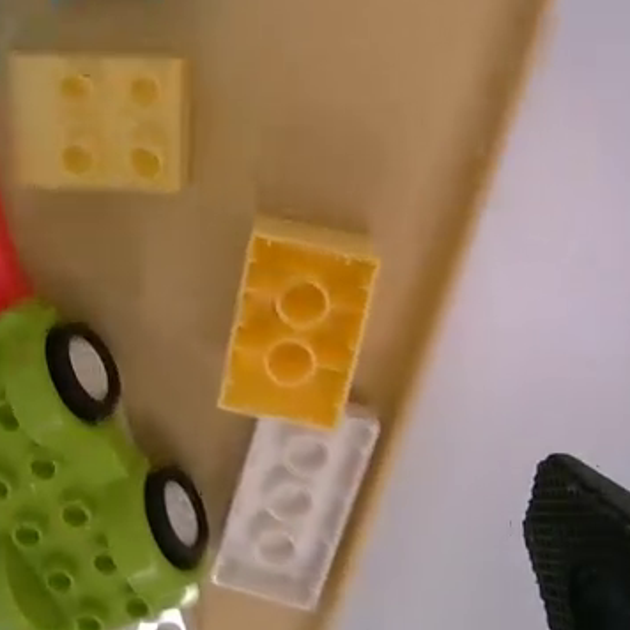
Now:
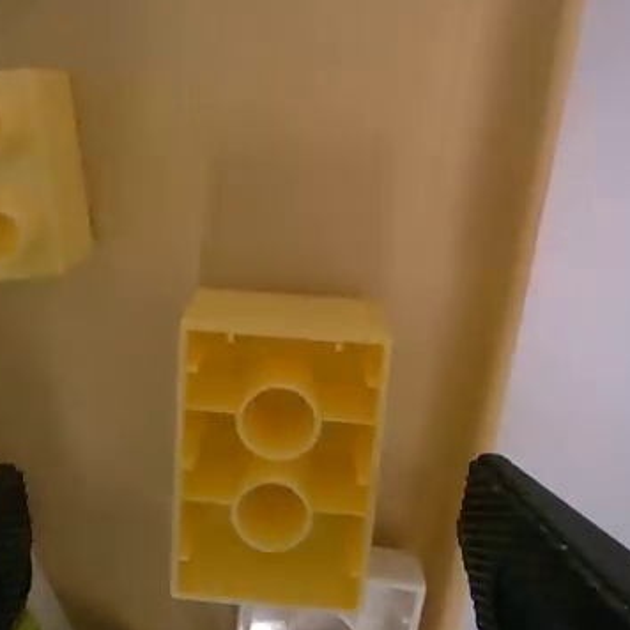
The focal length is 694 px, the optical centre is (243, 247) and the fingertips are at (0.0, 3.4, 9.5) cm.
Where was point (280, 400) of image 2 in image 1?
[306, 290]
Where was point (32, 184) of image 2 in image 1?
[173, 135]
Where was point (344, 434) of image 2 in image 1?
[342, 318]
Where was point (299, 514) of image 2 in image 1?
[307, 366]
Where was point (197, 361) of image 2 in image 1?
[257, 256]
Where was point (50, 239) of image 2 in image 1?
[178, 170]
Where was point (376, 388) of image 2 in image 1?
[367, 290]
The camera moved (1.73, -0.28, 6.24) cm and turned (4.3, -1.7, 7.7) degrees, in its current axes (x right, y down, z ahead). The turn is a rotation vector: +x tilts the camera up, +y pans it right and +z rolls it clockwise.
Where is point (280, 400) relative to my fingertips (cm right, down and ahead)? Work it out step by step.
Same point in image 1: (306, 290)
Lens distortion: small
Corrected for the turn = (306, 290) rotated by (-4.3, 1.7, -7.7) degrees = (336, 332)
Parallax in y = 332 − 400 = -68 px
Pixels from centre = 332 − 247 = 85 px
Depth = (focal length × move down − pixels from centre × move ahead) / parallax = (694 × (-0.28) − 85 × 6.24) / (-68) = (-194.32 − 530.4) / (-68) = -724.72 / (-68) = 10.7 cm
Right of the camera = (x − centre x) × depth / focal length = (280 − 243) × 10.7 / 694 = 0.6 cm
Down from the camera = (y − centre y) × depth / focal length = (400 − 247) × 10.7 / 694 = 2.4 cm
From the fingertips = (right, down, depth) − fingertips = (0.6, 2.4, 10.7) − (0.0, 3.4, 9.5) = (0.6, -1.0, 1.2) cm
Would closing now pinch that exact spot? maybe
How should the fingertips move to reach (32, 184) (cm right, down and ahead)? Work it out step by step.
Same point in image 1: (173, 135)
Lens distortion: small
Corrected for the turn = (173, 135) rotated by (-4.3, 1.7, -7.7) degrees = (183, 197)
Parallax in x = 183 − 32 = 151 px
Pixels from centre = 183 − 243 = -60 px
Depth = (focal length × move right − pixels from centre × move ahead) / parallax = (694 × 1.73 − (-60) × 6.24) / 151 = (1200.62 − (-374.4)) / 151 = 1575.02 / 151 = 10.4 cm
Right of the camera = (x − centre x) × depth / focal length = (32 − 243) × 10.4 / 694 = -3.2 cm
Down from the camera = (y − centre y) × depth / focal length = (184 − 247) × 10.4 / 694 = -0.9 cm
From the fingertips = (right, down, depth) − fingertips = (-3.2, -0.9, 10.4) − (0.0, 3.4, 9.5) = (-3.2, -4.3, 0.9) cm
Would closing now pinch that exact spot? no
